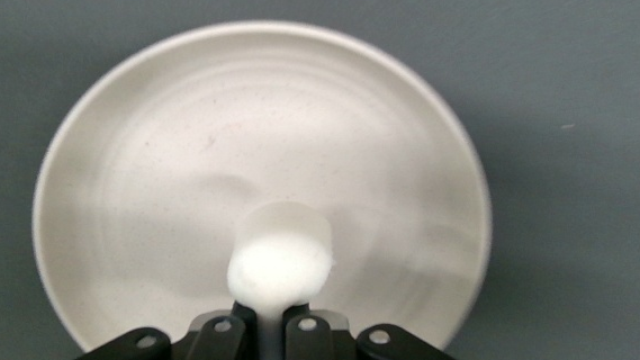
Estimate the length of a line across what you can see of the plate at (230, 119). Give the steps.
Actual size ≈ 18.9 cm
Edge pixels: (36, 186), (484, 182)
Size in the image = √((484 − 36)² + (186 − 182)²) = 448 px
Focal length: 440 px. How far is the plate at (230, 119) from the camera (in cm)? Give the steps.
Distance from the camera = focal length × actual size / size in the image = 440 × 18.9 / 448 = 18.6 cm
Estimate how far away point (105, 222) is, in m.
0.200
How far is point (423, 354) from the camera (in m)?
0.104
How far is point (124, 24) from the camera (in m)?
0.185
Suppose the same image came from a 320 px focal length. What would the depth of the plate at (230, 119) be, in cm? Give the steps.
Distance from the camera = focal length × actual size / size in the image = 320 × 18.9 / 448 = 13.5 cm
